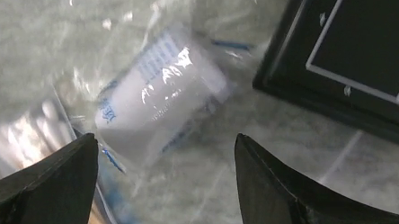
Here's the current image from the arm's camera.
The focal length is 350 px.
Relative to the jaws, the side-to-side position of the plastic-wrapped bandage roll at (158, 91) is 3 millimetres to the left.
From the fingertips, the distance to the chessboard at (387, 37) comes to 93 millimetres.
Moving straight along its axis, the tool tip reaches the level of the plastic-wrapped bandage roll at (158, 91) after 11 millimetres.
